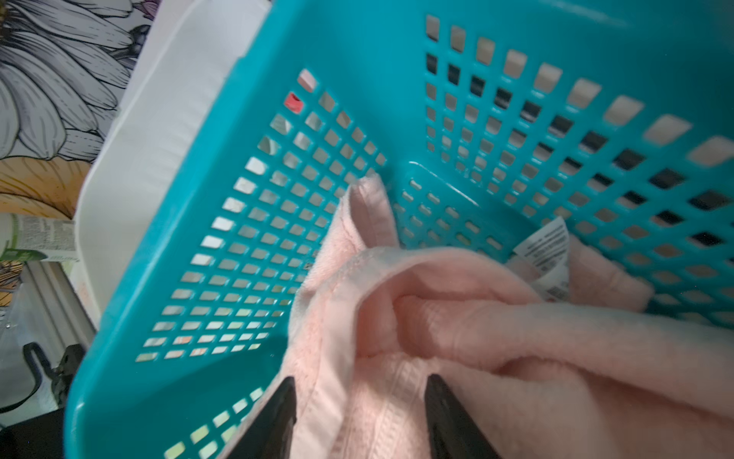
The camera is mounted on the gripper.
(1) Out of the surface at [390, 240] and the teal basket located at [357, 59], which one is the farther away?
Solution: Probably the surface at [390, 240].
